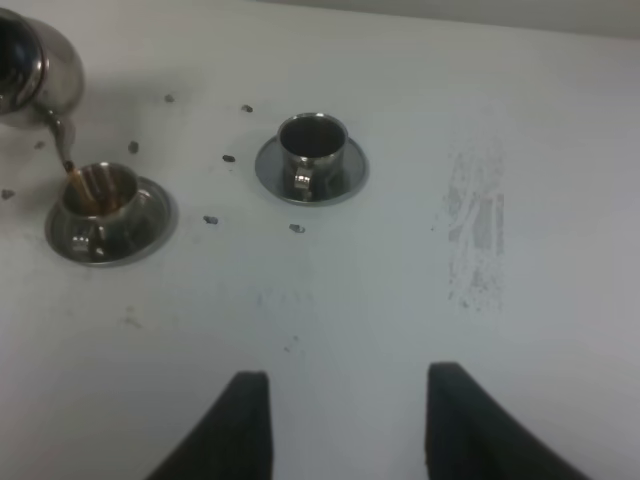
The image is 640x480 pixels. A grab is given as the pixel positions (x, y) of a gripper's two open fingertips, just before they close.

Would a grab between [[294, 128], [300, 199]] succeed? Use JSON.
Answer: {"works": true}

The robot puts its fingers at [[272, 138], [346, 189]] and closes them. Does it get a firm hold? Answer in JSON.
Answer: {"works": true}

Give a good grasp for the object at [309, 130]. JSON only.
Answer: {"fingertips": [[261, 144], [360, 146]]}

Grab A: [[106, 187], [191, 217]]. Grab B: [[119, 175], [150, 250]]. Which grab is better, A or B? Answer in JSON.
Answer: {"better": "B", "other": "slips"}

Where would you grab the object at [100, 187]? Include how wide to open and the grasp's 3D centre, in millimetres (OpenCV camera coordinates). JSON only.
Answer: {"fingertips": [[46, 228], [158, 190]], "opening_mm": 87, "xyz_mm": [-168, -28, 475]}

